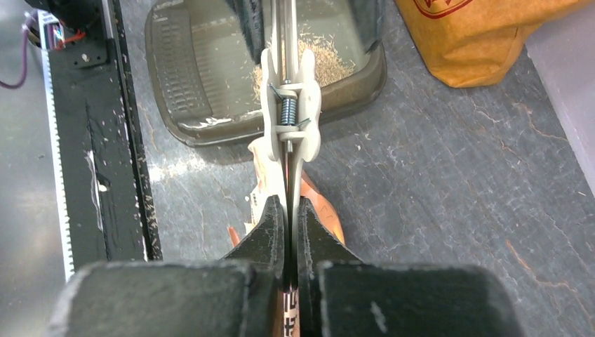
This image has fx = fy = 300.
**Question:** How far is the point at (411,172) away from the point at (363,80)? Answer in centimeters. Number only.
**Answer:** 18.2

**Question:** How far does the cream plastic spring clip located at (289,112) lie from the point of view of this shot? Answer in centimeters. Number only.
**Answer:** 12.4

**Question:** farther from camera: the point at (410,91) or the point at (363,80)?
**Answer:** point at (410,91)

**Question:** Give me the direct distance from the cream plastic spring clip located at (289,112) to the point at (417,192). Answer in centimeters. Number only.
**Answer:** 42.6

**Question:** Need depth of the point at (123,90) from the camera. Answer in centimeters. Number only.
**Answer:** 53.3

**Question:** For this image, determine the depth of the point at (194,91). Answer in centimeters. Number only.
**Answer:** 45.1

